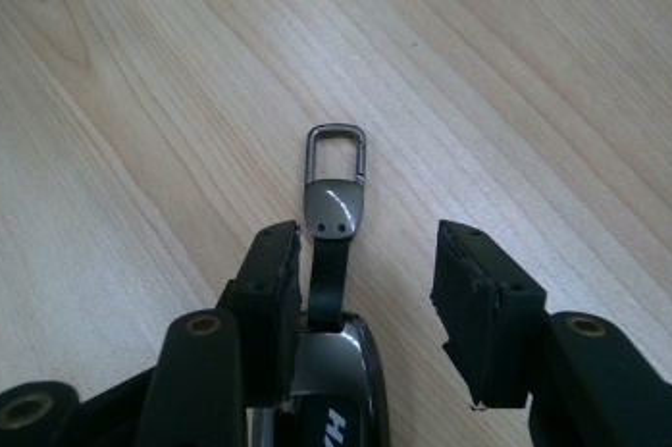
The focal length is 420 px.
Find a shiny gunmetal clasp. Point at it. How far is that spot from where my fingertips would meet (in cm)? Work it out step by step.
Where the fingertips would meet: at (365, 255), depth ≈ 11.2 cm
Shiny gunmetal clasp: at (334, 197), depth ≈ 14.1 cm
Forward = object depth - fingertip depth = 14.1 - 11.2 = 2.9 cm
Right of the fingertips ≈ -0.8 cm
Down from the fingertips ≈ -1.8 cm
Distance = √(forward² + right² + down²) = √(2.9² + (-0.8)² + (-1.8)²) = 3.5 cm
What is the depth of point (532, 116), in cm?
15.0
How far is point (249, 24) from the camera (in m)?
0.17
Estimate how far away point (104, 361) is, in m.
0.15
